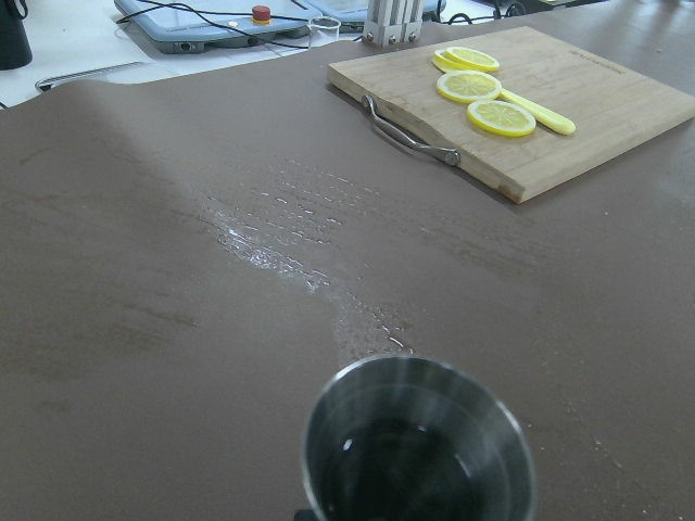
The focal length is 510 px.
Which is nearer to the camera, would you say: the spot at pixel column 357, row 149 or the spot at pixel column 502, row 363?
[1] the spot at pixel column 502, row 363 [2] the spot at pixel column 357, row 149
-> 1
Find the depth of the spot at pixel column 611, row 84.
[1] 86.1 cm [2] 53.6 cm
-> 2
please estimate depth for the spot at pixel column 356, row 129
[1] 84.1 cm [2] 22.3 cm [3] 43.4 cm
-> 3
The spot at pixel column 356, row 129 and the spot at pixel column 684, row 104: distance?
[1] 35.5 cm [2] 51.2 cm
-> 1
